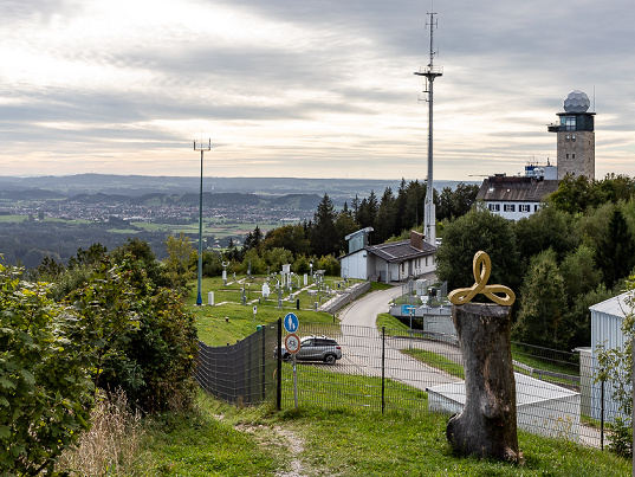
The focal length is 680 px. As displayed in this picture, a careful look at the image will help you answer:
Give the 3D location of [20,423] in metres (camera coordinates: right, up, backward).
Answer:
(-2.23, -1.39, -5.00)

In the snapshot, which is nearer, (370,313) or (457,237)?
(370,313)

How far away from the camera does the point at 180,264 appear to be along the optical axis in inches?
1858

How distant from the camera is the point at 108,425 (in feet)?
28.4

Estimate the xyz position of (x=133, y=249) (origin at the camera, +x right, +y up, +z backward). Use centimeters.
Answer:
(-996, -58, -3613)

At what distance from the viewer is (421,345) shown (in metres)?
13.9

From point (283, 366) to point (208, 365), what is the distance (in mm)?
2381

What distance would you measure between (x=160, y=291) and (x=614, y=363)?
302 inches

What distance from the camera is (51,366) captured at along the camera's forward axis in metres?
5.45

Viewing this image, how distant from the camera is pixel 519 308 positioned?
4383cm

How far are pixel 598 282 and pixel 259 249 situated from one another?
135ft

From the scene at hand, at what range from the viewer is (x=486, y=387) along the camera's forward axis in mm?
9269

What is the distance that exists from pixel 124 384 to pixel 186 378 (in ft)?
4.80

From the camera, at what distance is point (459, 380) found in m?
13.9

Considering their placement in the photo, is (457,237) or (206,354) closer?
(206,354)

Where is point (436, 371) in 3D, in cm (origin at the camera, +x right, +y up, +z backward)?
(236, -262, -1347)

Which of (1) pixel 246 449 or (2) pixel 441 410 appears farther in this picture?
(2) pixel 441 410

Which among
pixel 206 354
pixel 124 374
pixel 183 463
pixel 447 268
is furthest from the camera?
pixel 447 268

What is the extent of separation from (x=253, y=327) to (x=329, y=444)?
65.7 feet

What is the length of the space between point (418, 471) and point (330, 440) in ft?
6.44

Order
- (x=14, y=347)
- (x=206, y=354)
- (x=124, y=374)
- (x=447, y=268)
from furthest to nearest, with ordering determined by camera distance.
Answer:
(x=447, y=268) → (x=206, y=354) → (x=124, y=374) → (x=14, y=347)

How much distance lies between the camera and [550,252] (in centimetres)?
4666

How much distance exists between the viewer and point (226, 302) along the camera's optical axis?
125 feet
